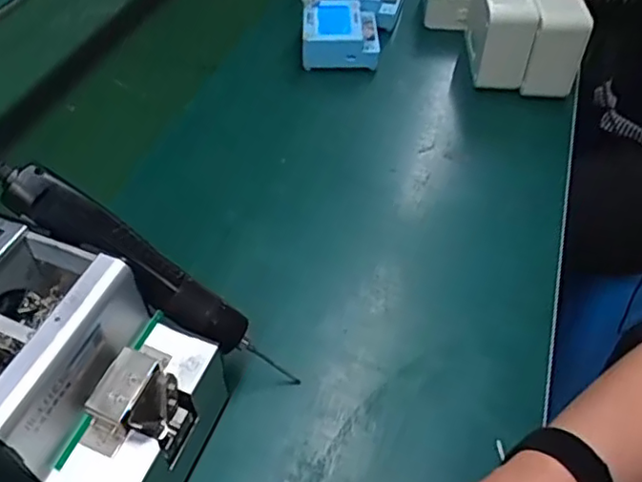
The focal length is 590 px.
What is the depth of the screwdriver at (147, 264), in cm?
42.5
